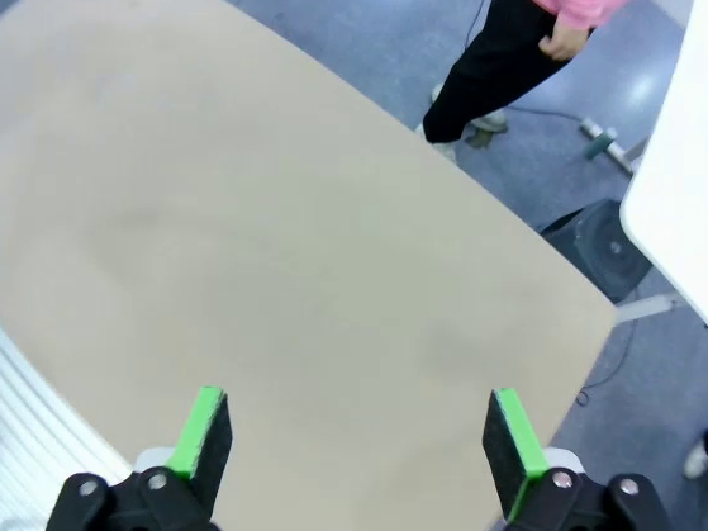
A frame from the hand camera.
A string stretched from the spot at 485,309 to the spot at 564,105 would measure 1653 mm.
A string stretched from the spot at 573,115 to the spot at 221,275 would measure 1843 mm.
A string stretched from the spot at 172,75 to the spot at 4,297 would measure 405 mm.
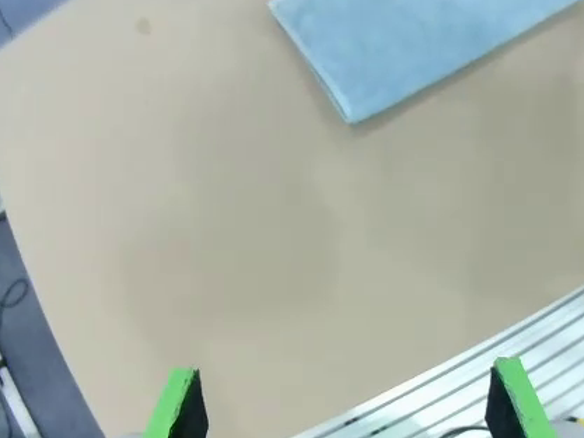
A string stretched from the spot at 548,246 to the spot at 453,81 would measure 211 mm.
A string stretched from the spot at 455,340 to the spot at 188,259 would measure 301 mm.
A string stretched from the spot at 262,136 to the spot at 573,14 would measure 404 mm.
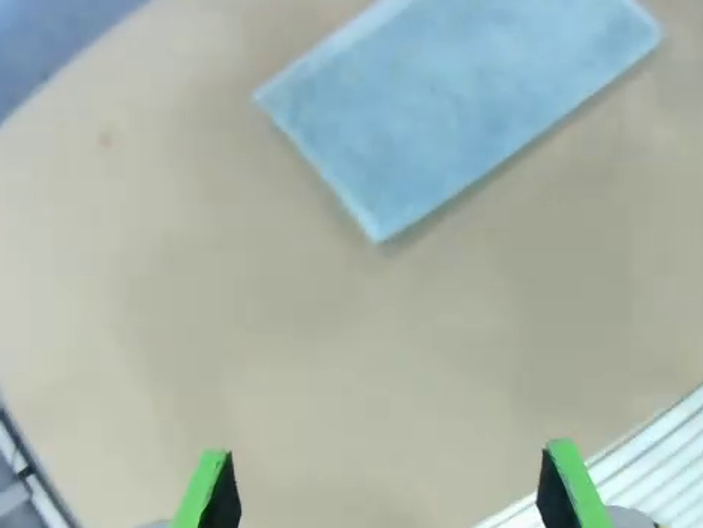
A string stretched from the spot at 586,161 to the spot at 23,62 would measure 1669 mm.
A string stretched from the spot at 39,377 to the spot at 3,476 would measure 1351 mm.
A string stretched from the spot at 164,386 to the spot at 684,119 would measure 554 mm.
